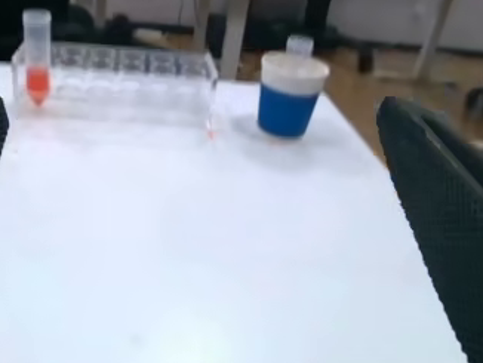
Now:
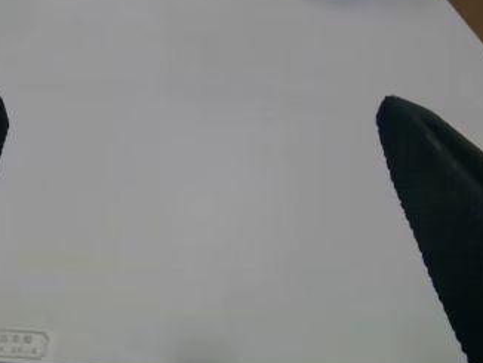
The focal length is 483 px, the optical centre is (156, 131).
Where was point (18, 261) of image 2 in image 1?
out of view
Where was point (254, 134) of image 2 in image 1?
[218, 294]
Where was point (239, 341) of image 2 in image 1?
out of view
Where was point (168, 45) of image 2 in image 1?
[141, 211]
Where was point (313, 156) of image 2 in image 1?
[272, 314]
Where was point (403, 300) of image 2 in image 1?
out of view
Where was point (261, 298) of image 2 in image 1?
out of view
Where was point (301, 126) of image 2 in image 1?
[261, 285]
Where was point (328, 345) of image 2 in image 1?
out of view
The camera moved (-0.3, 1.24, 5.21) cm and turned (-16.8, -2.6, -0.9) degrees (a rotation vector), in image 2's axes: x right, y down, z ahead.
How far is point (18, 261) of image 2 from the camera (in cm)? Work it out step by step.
In image 1: out of view, so can't triangulate
Depth: about 24.1 cm
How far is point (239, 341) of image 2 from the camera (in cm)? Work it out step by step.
In image 1: out of view, so can't triangulate
Depth: about 22.1 cm
